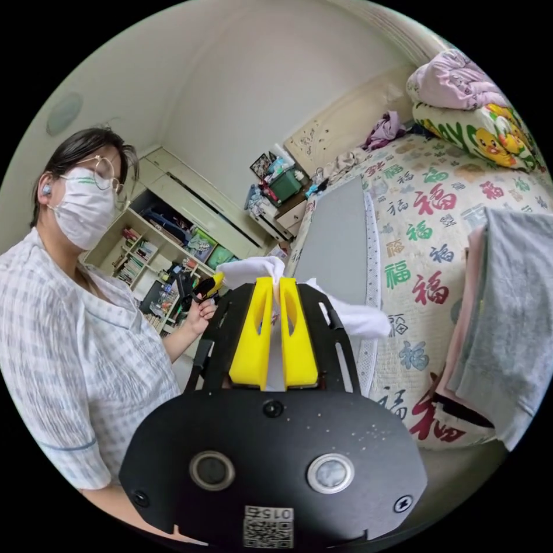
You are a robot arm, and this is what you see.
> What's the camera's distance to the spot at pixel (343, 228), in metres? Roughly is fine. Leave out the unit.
1.14
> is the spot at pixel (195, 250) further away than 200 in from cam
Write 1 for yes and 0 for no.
0
